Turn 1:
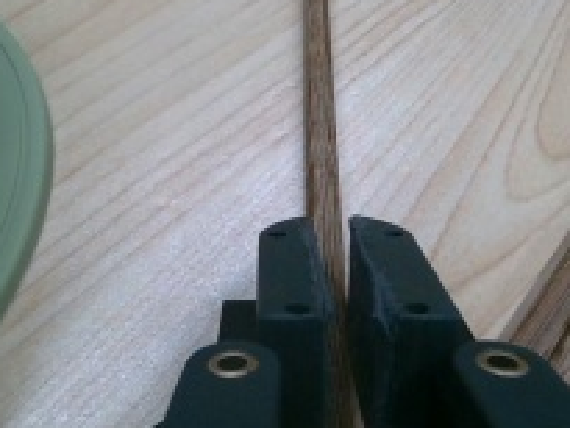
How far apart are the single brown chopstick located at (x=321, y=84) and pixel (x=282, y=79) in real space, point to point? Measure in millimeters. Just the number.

10

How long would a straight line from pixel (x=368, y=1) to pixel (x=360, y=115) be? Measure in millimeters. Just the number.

41

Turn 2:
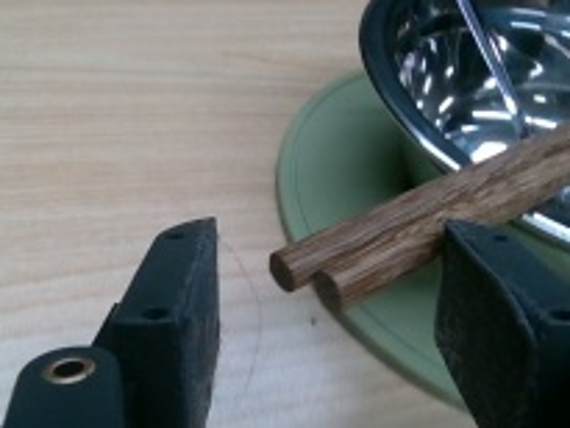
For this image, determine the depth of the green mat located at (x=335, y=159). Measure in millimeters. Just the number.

198

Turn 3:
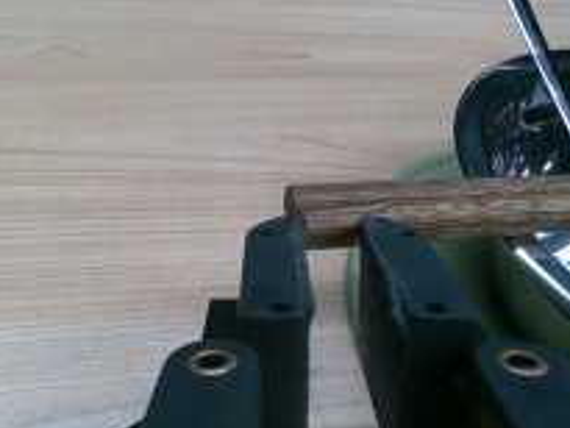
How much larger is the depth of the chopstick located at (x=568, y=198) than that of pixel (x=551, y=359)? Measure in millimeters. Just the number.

46

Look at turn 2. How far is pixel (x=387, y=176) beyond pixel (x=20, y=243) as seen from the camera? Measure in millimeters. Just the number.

35

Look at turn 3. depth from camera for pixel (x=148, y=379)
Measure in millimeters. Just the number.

142

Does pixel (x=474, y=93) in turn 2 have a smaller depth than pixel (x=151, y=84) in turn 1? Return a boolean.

false

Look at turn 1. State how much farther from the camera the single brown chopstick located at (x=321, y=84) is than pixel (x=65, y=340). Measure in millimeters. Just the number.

35

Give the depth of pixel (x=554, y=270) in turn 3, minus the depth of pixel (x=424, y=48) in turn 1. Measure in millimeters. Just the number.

-56

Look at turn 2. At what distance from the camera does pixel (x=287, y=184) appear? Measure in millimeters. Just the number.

188

